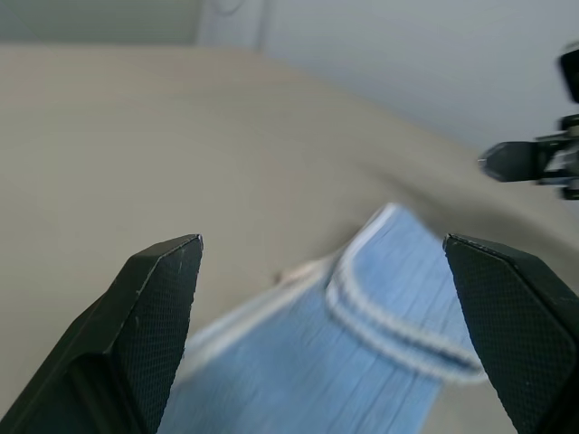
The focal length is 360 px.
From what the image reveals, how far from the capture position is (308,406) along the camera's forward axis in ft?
0.54

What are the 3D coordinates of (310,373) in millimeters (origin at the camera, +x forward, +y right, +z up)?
(179, 11, -79)

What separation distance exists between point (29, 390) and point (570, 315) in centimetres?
8.8

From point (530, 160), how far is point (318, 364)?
0.644 feet

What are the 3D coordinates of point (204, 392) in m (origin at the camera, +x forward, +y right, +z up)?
(0.158, -0.038, -0.078)

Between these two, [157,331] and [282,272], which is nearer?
[157,331]

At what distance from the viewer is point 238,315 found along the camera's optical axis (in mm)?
208

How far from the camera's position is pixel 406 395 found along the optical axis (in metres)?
0.19

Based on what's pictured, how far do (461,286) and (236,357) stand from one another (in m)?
0.12

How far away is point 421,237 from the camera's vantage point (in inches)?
11.88

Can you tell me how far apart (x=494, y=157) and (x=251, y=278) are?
17.8 cm

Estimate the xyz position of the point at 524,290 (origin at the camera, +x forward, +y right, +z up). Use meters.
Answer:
(0.068, 0.045, -0.014)

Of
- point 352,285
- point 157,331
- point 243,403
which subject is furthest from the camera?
point 352,285

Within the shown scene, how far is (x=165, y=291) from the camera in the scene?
7.6 centimetres

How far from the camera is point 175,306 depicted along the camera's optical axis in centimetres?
8.1

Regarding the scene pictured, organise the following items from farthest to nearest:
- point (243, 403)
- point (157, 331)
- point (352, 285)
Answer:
point (352, 285) → point (243, 403) → point (157, 331)

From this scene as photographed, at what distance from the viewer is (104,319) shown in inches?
2.39

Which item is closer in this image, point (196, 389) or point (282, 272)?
point (196, 389)

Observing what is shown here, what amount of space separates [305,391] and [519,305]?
4.99 inches

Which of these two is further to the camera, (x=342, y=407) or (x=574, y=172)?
(x=574, y=172)

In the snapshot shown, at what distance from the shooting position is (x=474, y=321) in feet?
0.29

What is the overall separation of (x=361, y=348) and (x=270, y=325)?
5.4 cm

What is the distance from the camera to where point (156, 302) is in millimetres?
71
